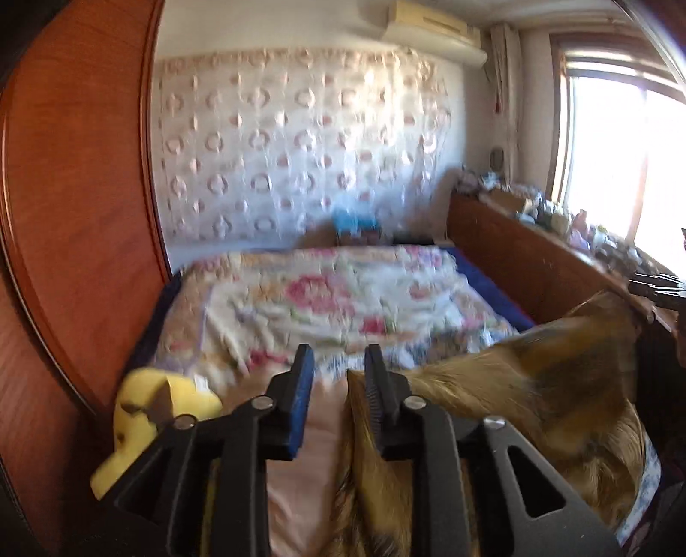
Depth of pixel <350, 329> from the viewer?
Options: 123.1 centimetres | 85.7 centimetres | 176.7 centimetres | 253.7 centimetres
85.7 centimetres

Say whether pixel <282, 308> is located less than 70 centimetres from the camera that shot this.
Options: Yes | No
No

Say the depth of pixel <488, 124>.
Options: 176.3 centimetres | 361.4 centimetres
176.3 centimetres

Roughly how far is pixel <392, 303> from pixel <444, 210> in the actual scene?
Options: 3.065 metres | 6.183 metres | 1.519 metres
1.519 metres

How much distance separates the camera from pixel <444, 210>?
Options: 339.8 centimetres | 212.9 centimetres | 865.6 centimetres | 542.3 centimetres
212.9 centimetres

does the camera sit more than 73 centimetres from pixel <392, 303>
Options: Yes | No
Yes

